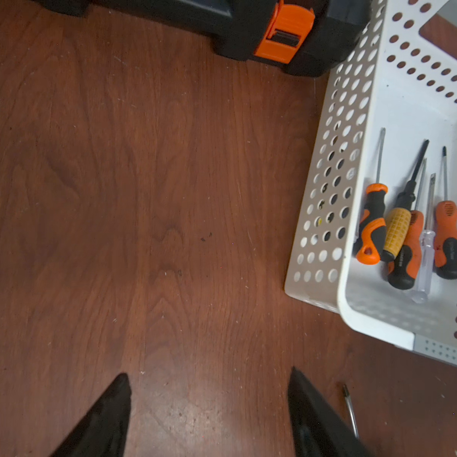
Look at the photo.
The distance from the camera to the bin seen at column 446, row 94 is 315 millimeters.
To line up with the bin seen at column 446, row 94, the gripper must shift right.
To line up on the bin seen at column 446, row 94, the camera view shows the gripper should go up.
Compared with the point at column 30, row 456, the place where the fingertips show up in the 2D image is higher.
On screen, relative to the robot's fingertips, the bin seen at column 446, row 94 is higher.
